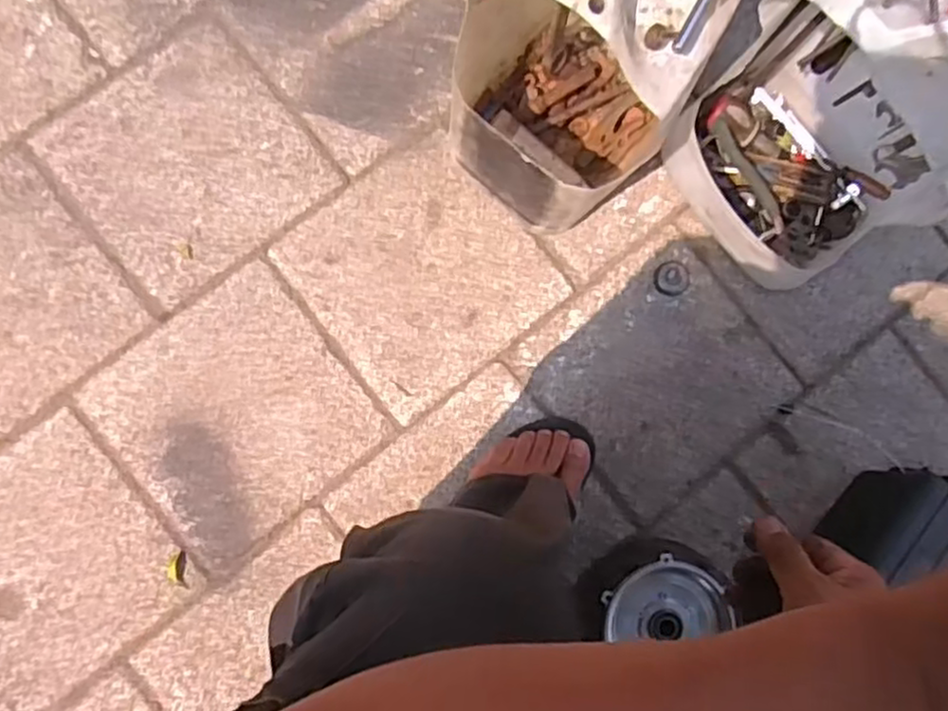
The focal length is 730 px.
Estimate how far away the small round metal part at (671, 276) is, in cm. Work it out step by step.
Edge pixels: (671, 259), (671, 298)
Actual span: about 4.4 cm
Span in pixels = 298 - 259 = 39 px
Distance from the camera = focal length * actual span / span in pixels = 730 * 4.4 / 39 = 82.4 cm
